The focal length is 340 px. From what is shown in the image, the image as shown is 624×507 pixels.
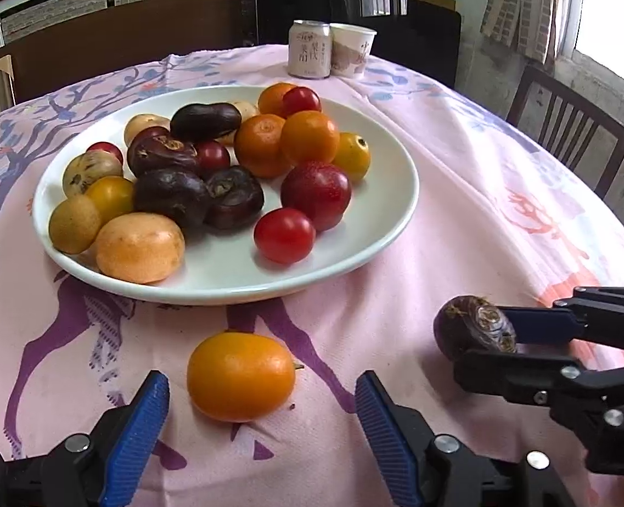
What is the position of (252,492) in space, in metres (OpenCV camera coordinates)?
(-0.019, 0.087, 0.100)

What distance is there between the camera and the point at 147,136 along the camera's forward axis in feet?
0.587

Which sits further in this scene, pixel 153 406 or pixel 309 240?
pixel 309 240

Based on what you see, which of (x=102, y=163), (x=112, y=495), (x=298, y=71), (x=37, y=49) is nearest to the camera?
(x=112, y=495)

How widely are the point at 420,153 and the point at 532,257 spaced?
0.139 meters

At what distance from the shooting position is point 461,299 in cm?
14.1

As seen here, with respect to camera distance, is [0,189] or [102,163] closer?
[102,163]

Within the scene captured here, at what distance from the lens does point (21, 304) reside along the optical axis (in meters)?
0.139

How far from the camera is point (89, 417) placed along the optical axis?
0.109m

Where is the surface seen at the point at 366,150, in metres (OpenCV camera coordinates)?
(0.037, -0.069, 0.217)

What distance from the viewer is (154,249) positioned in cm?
13.7

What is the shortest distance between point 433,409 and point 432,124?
32.8 cm

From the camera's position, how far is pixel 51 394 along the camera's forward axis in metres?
0.111

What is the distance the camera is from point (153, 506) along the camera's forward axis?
8.9cm

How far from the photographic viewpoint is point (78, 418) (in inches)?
4.22

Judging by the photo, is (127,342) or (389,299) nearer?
(127,342)

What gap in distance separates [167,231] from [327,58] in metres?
0.431

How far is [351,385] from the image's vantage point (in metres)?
0.138

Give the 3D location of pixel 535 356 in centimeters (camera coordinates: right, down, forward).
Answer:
(8.5, 3.5, 10.2)

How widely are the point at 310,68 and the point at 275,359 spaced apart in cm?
46.2

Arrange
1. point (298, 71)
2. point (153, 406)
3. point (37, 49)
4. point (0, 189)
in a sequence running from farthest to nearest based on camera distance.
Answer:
point (37, 49), point (298, 71), point (0, 189), point (153, 406)

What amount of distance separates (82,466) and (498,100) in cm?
178.6

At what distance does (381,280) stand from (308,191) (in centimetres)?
6.1
